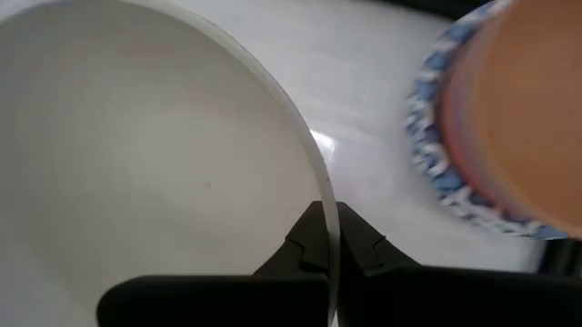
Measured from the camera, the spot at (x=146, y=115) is 0.124 m away.
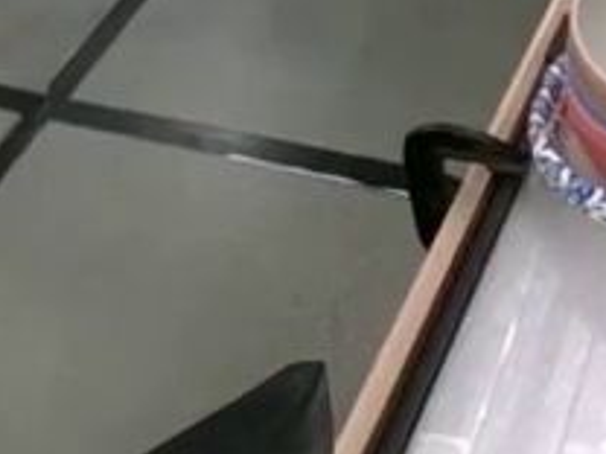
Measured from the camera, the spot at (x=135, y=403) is 1.752 m away.
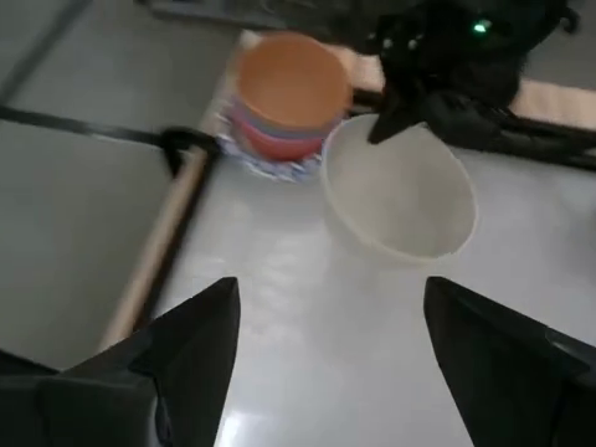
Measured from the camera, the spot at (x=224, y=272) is 0.521 m away.
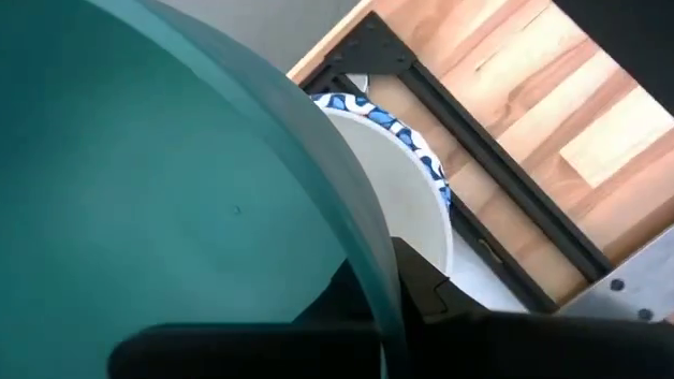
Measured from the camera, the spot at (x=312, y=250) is 0.117 m away.
